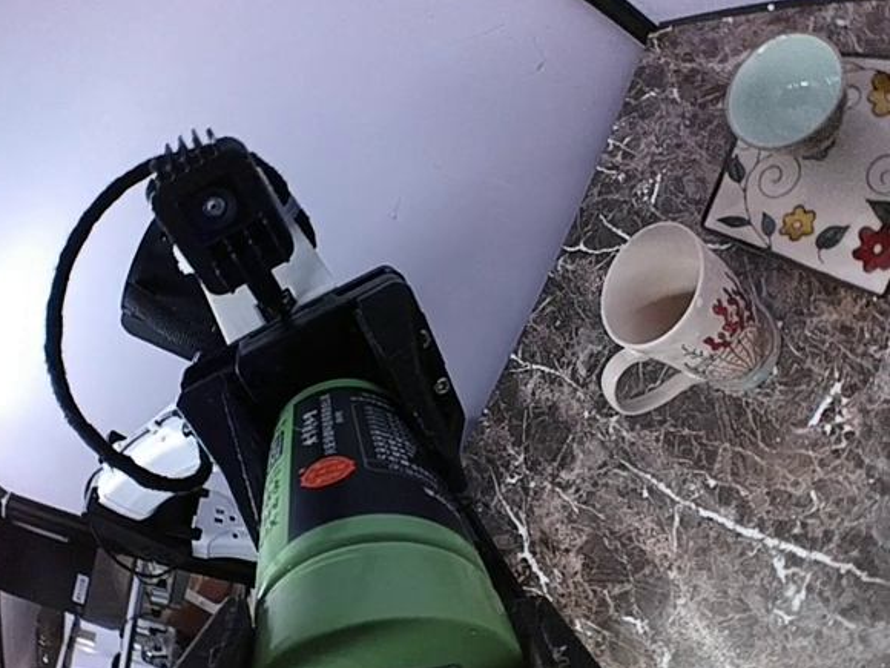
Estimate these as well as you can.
Which horizontal direction in the frame should the gripper slide to line up with the white mug?
[1] left
[2] right
Answer: 2
Is the flowered square plate at <814, 211> to the left of the fingers?
[1] No
[2] Yes
Answer: 1
If we drive the gripper forward 100 mm, do the fingertips go past the point where they'd be even with the flowered square plate at <814, 211>?
[1] Yes
[2] No
Answer: 2
